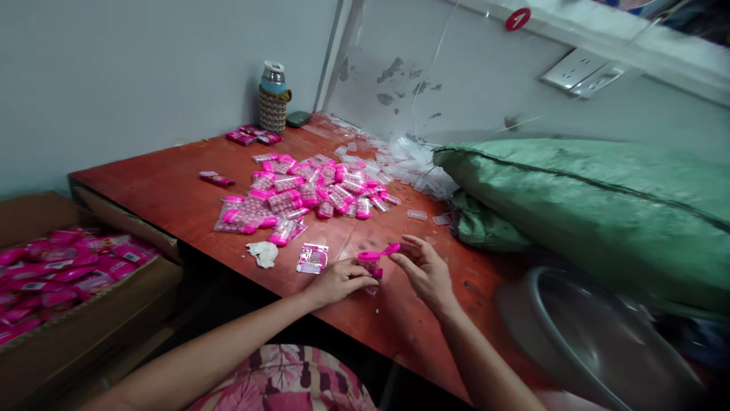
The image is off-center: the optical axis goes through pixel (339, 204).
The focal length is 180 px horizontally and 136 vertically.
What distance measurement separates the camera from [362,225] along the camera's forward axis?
0.46 m

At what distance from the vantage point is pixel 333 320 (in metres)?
0.29

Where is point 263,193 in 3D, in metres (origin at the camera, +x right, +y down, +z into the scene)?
(-0.167, -0.031, 0.390)

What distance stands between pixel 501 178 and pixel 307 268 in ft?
1.85

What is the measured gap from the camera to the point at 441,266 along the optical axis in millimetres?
256

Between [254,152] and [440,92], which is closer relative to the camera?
[254,152]

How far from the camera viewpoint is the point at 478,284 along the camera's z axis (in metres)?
0.43

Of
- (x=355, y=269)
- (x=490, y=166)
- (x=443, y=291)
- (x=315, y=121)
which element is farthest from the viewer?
(x=315, y=121)

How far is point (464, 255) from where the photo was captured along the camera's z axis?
1.626 feet

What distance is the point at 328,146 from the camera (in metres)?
0.68

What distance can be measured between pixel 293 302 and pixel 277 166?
409 mm

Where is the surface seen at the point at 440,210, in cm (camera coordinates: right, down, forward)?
(34.4, 2.7, 60.3)

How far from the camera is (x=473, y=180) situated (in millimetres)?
507

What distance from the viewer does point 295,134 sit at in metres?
0.67

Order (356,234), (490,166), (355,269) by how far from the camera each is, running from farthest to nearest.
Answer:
1. (490,166)
2. (356,234)
3. (355,269)

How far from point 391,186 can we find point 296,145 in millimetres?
384

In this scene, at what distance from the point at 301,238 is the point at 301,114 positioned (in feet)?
2.26

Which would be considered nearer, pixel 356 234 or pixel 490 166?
pixel 356 234

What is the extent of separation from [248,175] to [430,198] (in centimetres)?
60.0

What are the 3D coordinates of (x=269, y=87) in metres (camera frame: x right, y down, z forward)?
(-0.192, -0.426, 0.485)

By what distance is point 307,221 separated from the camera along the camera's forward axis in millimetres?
425

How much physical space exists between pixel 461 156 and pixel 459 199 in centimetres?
17.9

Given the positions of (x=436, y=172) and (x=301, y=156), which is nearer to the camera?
(x=301, y=156)
